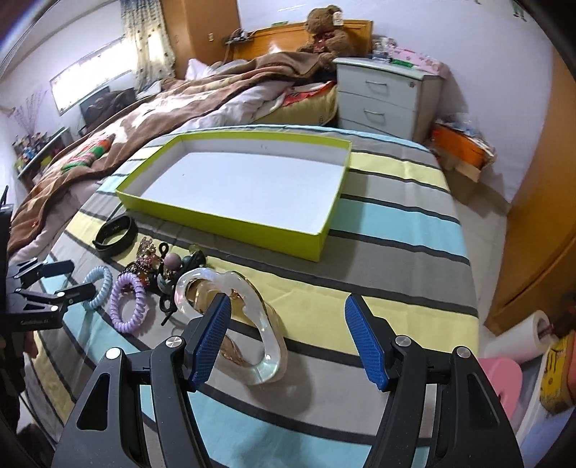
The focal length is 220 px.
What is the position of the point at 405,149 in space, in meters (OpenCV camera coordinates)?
(0.179, -0.138, 0.276)

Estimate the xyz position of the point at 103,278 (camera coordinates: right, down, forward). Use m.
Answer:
(-0.201, 0.040, 0.180)

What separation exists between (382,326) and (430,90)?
1.032 metres

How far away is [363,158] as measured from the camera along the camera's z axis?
263mm

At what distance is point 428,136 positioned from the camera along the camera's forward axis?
0.821m

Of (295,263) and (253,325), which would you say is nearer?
(253,325)

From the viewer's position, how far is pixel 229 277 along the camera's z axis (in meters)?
0.126

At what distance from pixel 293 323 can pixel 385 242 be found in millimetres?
103

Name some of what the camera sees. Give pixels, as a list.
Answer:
- paper roll [521, 338]
- blue hair tie [100, 284]
- clear bangle [259, 324]
- teddy bear [324, 32]

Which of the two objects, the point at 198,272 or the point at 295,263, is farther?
the point at 295,263

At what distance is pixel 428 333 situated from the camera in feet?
0.406

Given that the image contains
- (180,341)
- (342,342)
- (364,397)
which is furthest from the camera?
(342,342)

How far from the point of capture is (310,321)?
14.3 cm

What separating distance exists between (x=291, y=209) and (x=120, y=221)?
0.693ft

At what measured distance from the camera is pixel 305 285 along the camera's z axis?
161 millimetres

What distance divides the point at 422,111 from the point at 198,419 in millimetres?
1049

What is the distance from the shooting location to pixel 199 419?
0.102 metres

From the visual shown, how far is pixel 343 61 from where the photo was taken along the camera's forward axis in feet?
2.221
